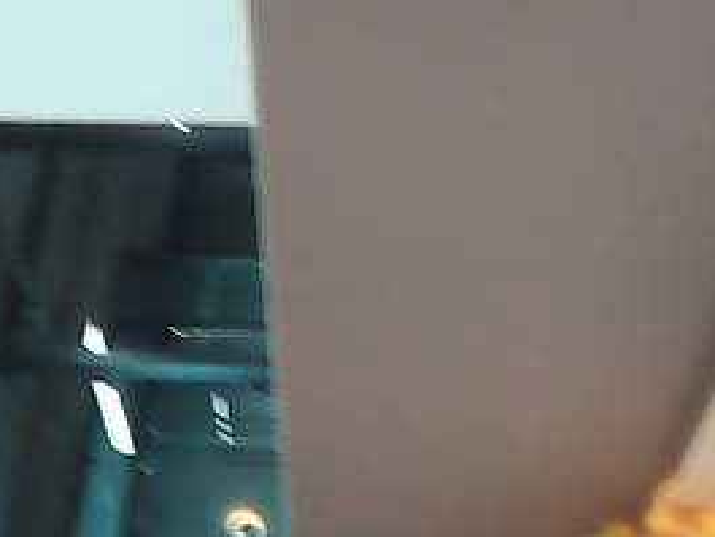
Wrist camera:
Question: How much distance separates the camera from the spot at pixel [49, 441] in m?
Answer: 5.4 metres

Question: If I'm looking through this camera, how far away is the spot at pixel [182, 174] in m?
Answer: 5.6 metres

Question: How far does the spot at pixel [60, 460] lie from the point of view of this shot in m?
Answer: 5.3 metres

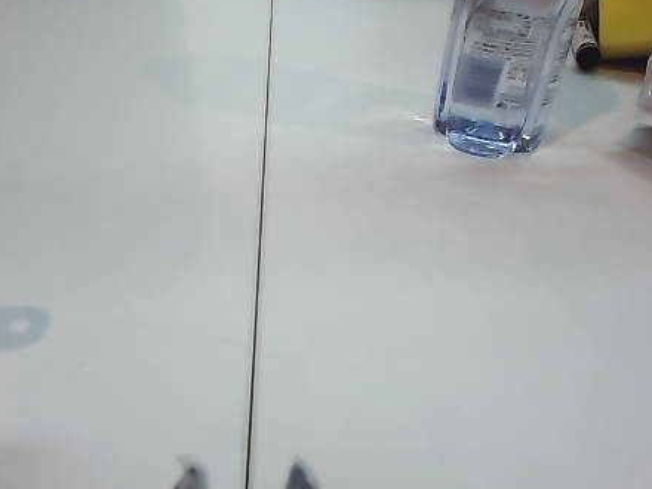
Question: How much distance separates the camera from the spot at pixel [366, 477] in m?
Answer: 0.2 metres

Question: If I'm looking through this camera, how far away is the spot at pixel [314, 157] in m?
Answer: 0.4 metres

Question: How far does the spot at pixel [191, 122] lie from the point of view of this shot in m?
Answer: 0.4 metres

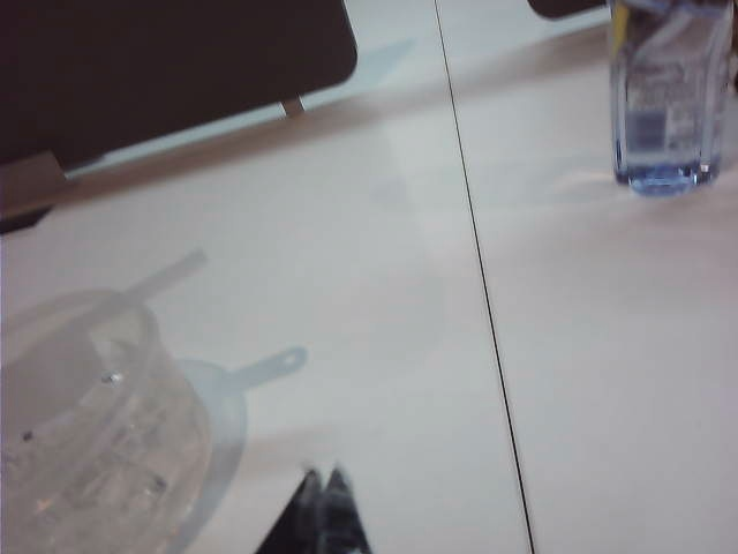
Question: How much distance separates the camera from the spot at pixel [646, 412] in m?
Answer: 0.2 metres

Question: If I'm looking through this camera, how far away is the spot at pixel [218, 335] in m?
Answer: 0.4 metres

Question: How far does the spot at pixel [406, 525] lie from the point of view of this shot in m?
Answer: 0.2 metres

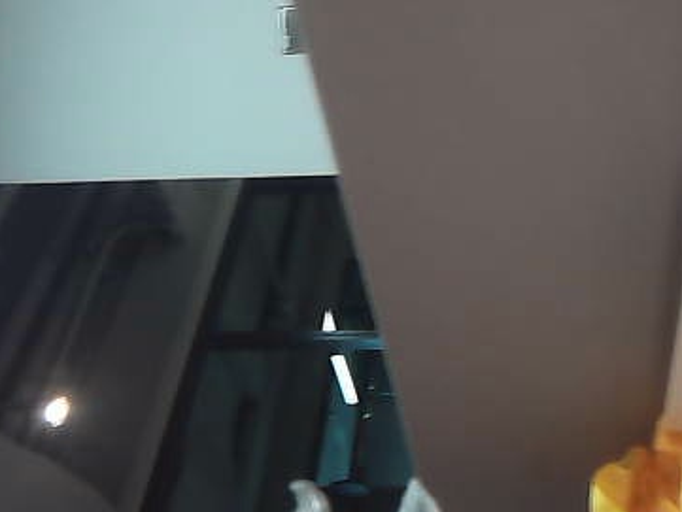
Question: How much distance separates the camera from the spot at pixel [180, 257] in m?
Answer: 4.4 metres

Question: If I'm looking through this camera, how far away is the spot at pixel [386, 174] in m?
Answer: 0.7 metres

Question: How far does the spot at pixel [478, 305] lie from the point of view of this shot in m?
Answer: 0.8 metres

